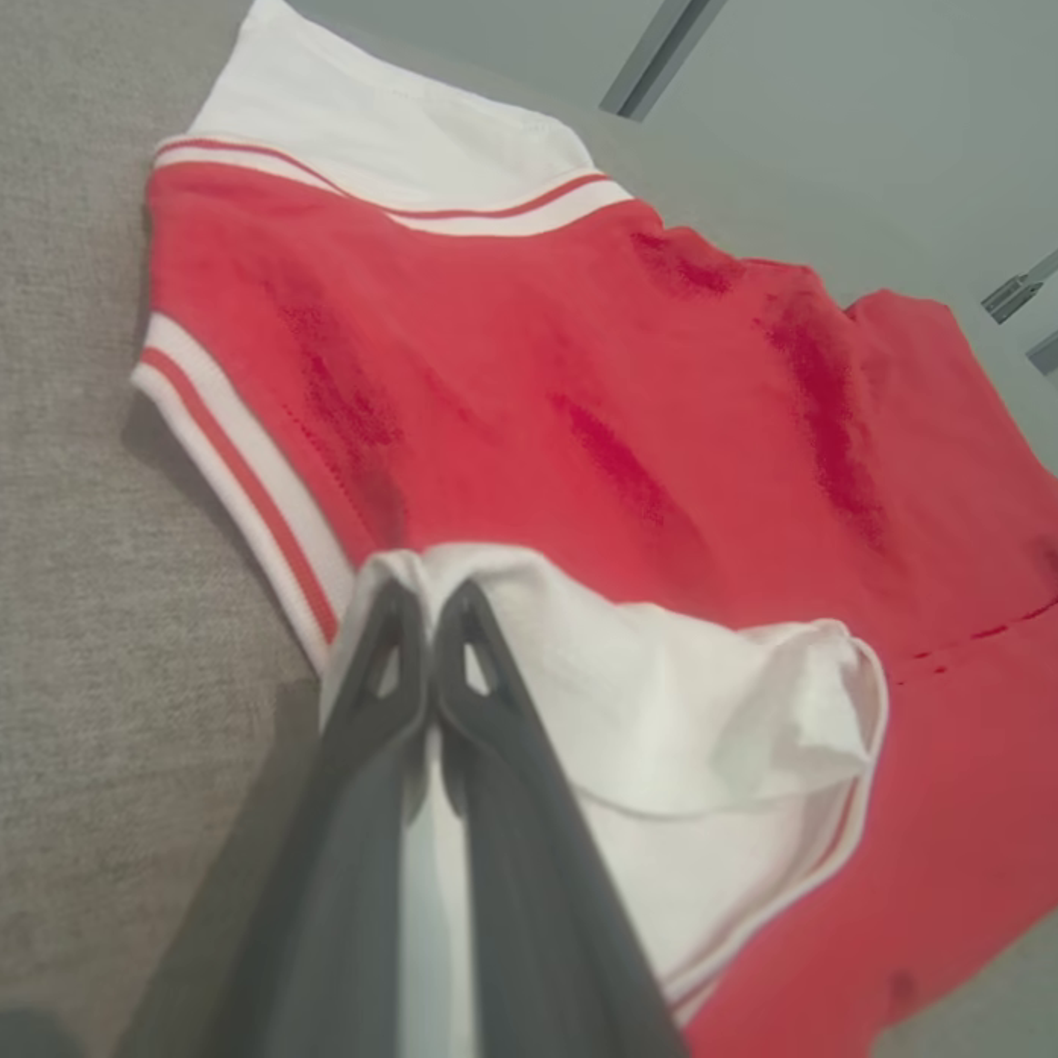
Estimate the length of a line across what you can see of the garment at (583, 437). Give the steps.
True size ≈ 31.4 cm
Opposite edges: (224, 73), (1048, 909)
Size in pixels = √((1048 − 224)² + (909 − 73)²) = 1174 px
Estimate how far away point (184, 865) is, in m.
0.110
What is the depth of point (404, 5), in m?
0.565
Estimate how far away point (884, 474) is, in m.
0.242
